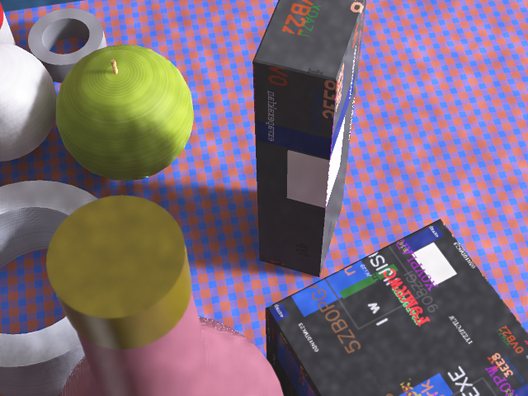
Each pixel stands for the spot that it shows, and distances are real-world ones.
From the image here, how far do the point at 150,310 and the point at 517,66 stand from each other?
0.476m

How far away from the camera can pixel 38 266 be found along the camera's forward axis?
531 millimetres

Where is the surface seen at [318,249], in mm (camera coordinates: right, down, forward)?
(30, 29, 496)

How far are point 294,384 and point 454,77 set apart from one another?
33.7 centimetres

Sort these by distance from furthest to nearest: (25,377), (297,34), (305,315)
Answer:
(25,377) → (297,34) → (305,315)

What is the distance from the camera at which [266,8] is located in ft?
2.091

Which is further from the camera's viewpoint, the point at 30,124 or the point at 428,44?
the point at 428,44

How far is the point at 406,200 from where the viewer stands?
21.73 inches

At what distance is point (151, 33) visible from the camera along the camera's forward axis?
0.626 metres

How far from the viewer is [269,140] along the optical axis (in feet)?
1.385

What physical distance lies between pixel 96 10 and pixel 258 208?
24.2cm

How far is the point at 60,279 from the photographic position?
190 millimetres

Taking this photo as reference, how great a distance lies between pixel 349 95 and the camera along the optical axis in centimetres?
42.9

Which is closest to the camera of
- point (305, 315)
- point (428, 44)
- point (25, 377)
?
point (305, 315)

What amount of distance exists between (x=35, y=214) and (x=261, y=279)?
13.4 cm

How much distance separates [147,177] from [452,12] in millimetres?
248

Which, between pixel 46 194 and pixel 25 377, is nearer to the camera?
pixel 25 377

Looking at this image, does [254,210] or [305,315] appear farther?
[254,210]

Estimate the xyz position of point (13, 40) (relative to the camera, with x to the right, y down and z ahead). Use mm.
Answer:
(-170, -107, 607)

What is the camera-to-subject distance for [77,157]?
528 millimetres

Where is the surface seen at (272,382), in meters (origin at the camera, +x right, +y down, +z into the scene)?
(0.003, 0.060, 0.290)

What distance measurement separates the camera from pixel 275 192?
18.11 inches
